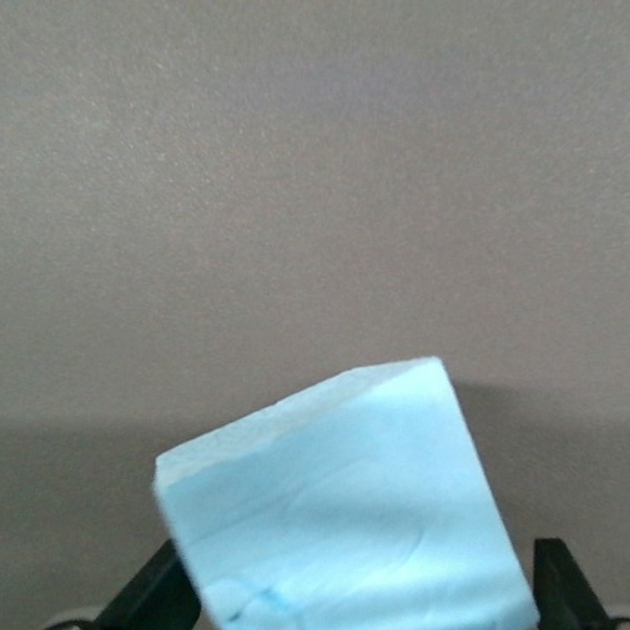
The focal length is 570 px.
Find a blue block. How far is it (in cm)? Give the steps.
Position in the image: (334, 521)
Endpoints: (209, 614), (490, 492)
Apparent span = sqrt((490 - 209)^2 + (614 - 492)^2) = 306 px
Physical span: about 6.0 cm
Depth = focal length * physical span / apparent span = 570 * 6.0 / 306 = 11.2 cm
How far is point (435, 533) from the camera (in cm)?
11.4
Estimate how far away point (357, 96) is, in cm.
15.9
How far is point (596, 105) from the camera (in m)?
0.158
